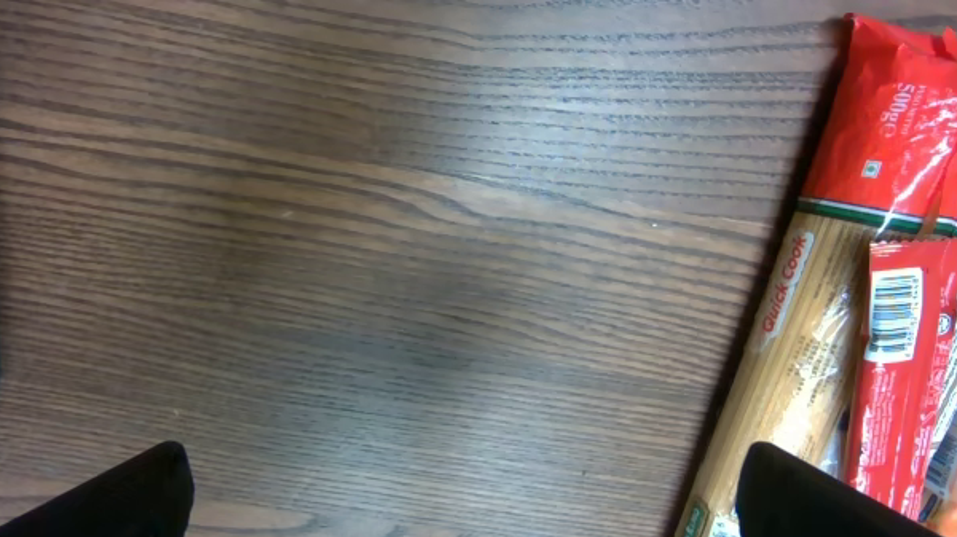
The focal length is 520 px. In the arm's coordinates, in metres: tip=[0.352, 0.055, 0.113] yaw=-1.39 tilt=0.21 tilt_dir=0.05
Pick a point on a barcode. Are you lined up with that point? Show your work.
Barcode: pixel (897, 311)
Where the gripper would land: (446, 298)
Gap right in the picture ≈ 0.152 m
Gap up in the picture ≈ 0.007 m (measured parallel to the ground, though from here the point appears below the landing spot)
Picture right, in the arm's axes = (cos(yaw), sin(yaw)) = (cos(-1.39), sin(-1.39)) = (0.180, -0.984)
Picture up, in the arm's axes = (-sin(yaw), cos(yaw)) = (0.984, 0.180)
Move = gap right * picture right + gap up * picture up = 0.152 * (0.180, -0.984) + 0.007 * (0.984, 0.180) = (0.034, -0.148) m
Target = tip + move = (0.352, 0.055) + (0.034, -0.148) = (0.386, -0.093) m
Distance to move = sqrt(0.034^2 + (-0.148)^2) = 0.152 m
Lined up (within 0.02 m)? 0.152 >= 0.02, so no
